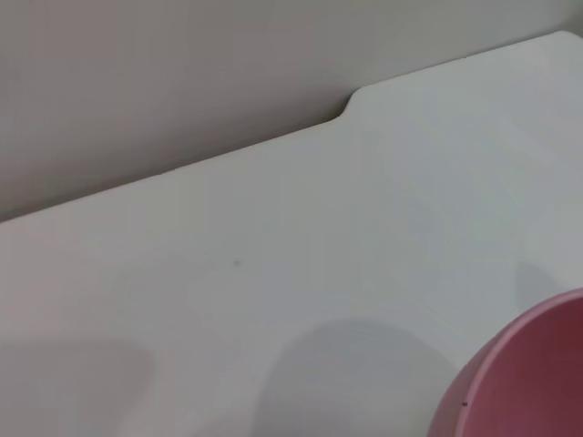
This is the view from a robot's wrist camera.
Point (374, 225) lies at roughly 38.7 cm from the camera.
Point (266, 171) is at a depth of 39.2 cm.
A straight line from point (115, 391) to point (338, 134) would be 25.7 cm long.
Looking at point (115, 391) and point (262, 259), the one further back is point (262, 259).
